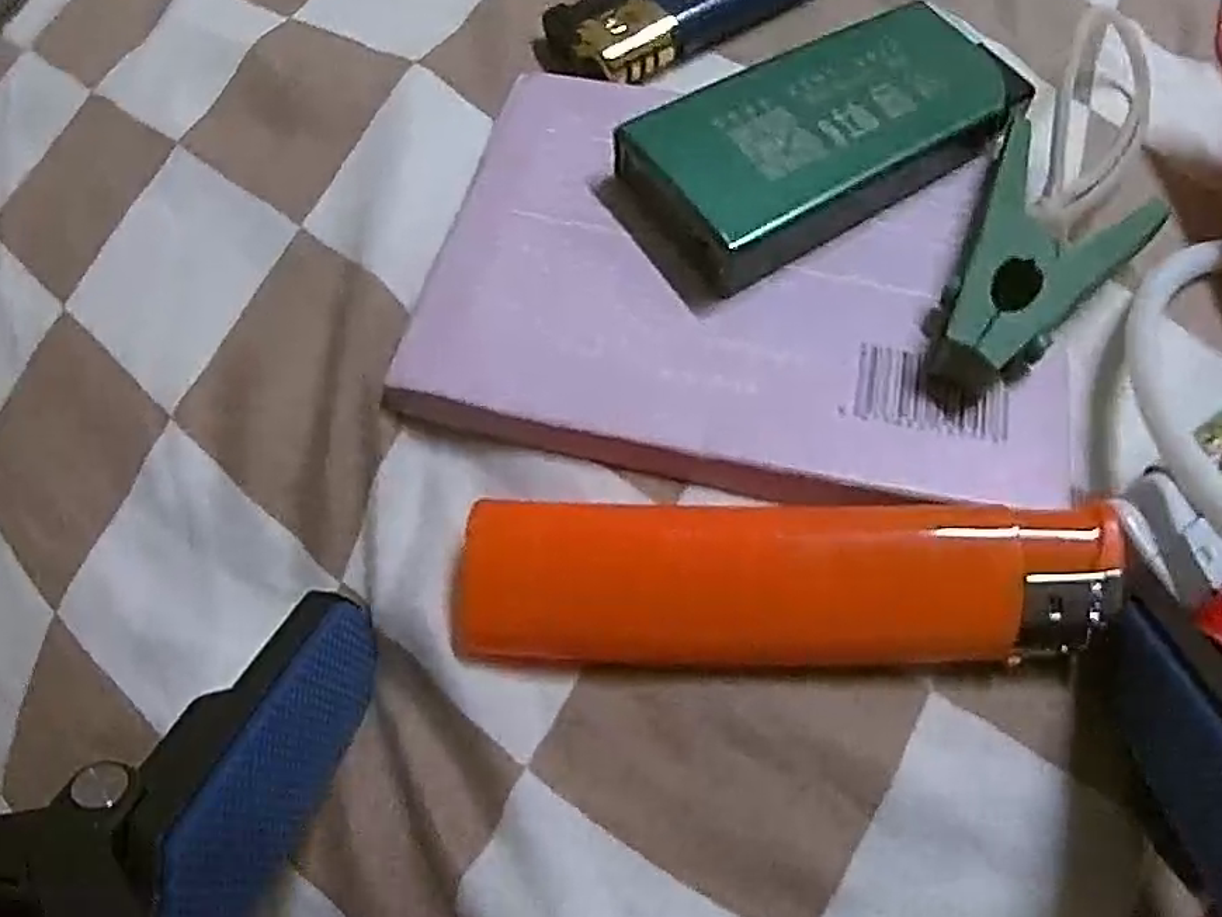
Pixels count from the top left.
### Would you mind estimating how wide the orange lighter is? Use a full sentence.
For the orange lighter, the width is 20 millimetres.

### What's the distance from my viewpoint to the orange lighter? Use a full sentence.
By my estimate, the orange lighter is 96 millimetres from the camera.

